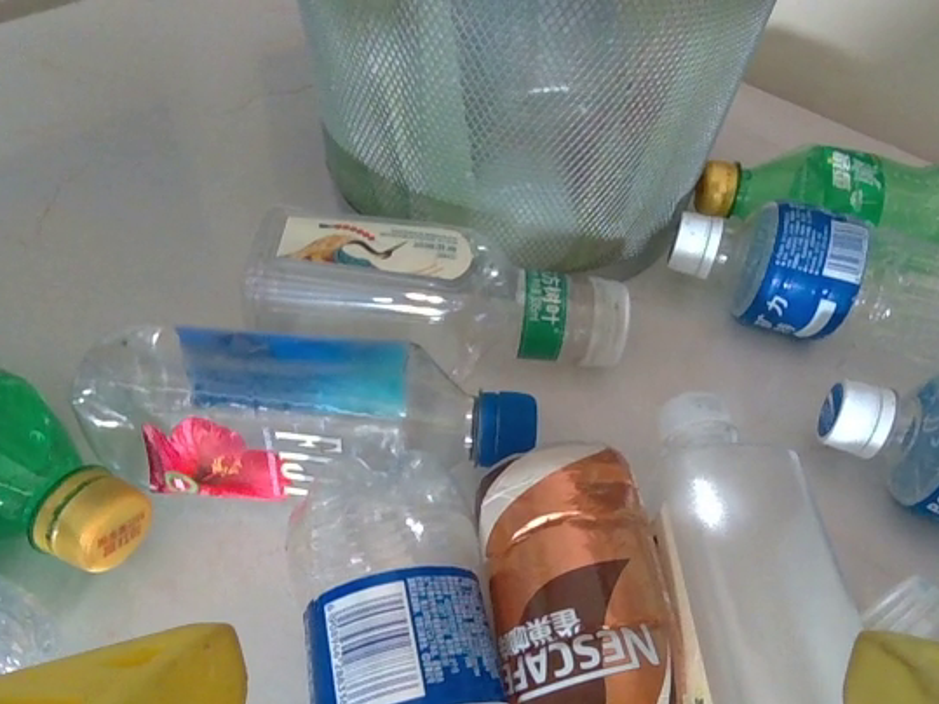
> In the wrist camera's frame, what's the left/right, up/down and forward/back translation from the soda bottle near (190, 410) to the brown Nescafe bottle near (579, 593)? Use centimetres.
Right: 13.1 cm, then down: 5.4 cm, then back: 3.1 cm.
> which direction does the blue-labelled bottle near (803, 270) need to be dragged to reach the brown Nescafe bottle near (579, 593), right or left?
Left.
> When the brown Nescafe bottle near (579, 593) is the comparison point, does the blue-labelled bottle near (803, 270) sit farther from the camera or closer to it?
Farther.
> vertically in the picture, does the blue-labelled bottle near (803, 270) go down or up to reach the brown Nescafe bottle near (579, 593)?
Down.
